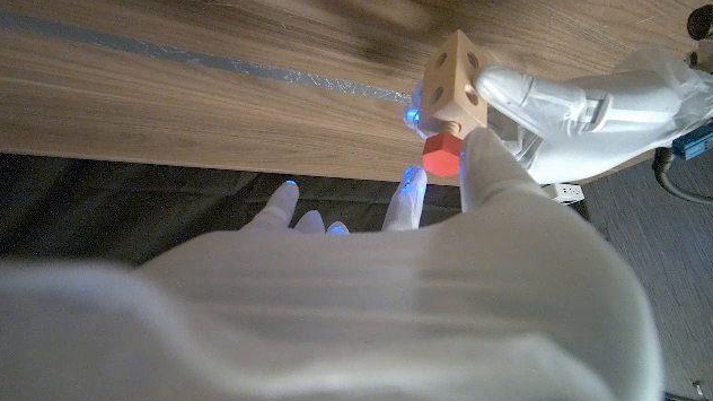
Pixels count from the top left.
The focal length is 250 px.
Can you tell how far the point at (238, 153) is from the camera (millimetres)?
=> Around 457 mm
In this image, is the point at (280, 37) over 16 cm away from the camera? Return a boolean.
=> True
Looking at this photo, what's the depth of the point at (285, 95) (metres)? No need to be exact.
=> Around 0.35 m
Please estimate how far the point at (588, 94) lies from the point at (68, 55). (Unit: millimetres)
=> Around 474 mm
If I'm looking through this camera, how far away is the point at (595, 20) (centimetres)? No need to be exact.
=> Around 29 cm
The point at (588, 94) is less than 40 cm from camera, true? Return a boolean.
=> True
